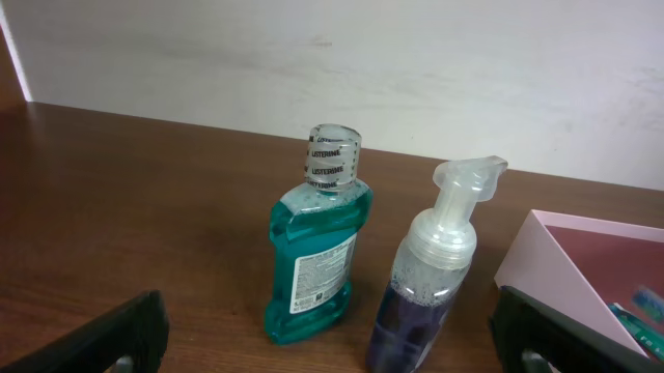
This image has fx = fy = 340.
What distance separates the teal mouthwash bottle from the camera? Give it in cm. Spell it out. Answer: Twenty centimetres.
